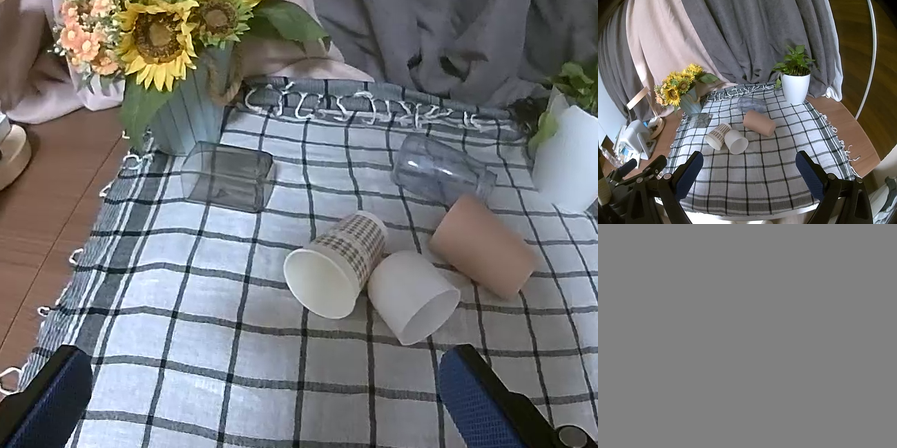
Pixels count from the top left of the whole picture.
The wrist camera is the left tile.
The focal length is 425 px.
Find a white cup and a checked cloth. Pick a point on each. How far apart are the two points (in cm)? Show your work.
White cup: at (412, 298), depth ≈ 32.6 cm
Checked cloth: at (243, 422), depth ≈ 30.9 cm
Gap in the image plane ≈ 16.7 cm
Depth gap = 32.6 - 30.9 = 1.7 cm
Total distance = √(gap in the image plane² + depth gap²) = √(16.7² + 1.7²) = 16.8 cm
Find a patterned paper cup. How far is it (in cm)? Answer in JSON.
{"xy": [336, 263], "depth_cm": 34.1}
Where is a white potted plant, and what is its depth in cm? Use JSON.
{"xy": [581, 153], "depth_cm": 42.5}
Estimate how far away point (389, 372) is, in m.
0.339
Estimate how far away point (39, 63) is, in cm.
65.5
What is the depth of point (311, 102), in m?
0.630
